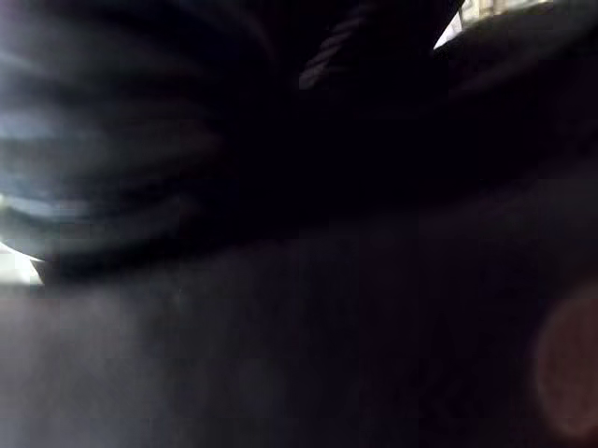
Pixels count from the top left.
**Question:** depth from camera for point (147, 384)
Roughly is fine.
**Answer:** 40 mm

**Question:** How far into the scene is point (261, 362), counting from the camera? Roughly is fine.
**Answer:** 39 mm

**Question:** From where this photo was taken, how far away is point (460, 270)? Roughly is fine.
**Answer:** 41 mm

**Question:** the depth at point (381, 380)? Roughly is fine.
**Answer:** 36 mm

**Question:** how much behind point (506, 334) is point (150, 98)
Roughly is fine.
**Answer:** 24 mm

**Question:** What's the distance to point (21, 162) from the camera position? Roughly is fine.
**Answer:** 52 mm

